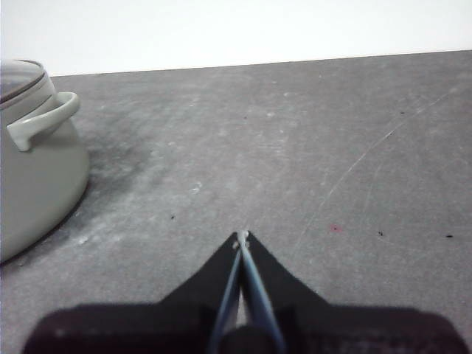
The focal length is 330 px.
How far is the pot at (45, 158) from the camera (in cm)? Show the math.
Actual span ≈ 15.7 cm
Edge pixels: (44, 70), (44, 233)
Span in pixels = 233 − 70 = 163 px
Distance = focal length × actual span / span in pixels = 330 × 15.7 / 163 = 31.8 cm
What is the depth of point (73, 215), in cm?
36.0
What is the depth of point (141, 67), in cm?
82.4
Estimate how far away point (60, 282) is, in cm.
28.4
